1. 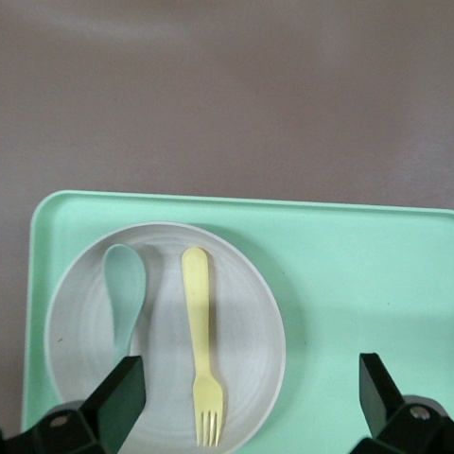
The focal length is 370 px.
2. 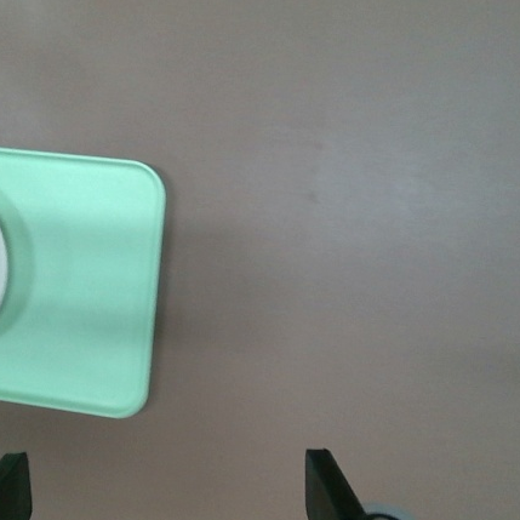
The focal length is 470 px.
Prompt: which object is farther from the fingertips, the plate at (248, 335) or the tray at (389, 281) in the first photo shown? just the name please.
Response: tray

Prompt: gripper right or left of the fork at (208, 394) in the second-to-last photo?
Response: right

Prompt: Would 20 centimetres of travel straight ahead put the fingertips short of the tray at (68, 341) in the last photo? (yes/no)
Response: yes

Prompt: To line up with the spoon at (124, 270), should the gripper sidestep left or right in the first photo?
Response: left

